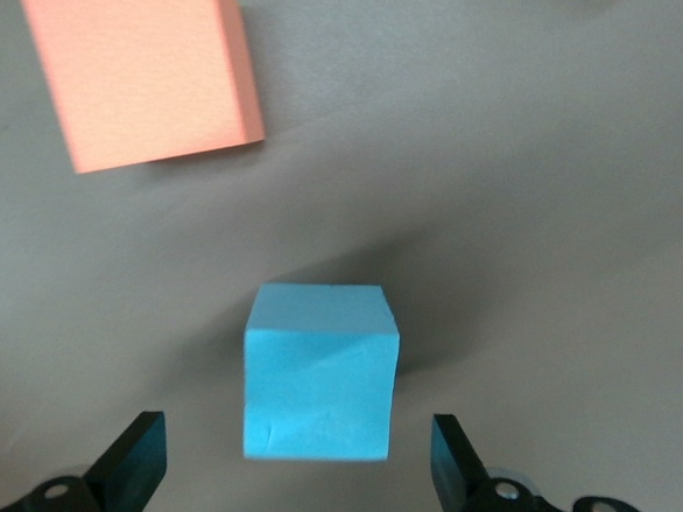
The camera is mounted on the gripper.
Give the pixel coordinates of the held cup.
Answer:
I don't see the held cup anywhere in the frame.
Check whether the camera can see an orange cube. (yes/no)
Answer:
yes
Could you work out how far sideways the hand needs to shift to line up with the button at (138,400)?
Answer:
I can't find the button in this picture.
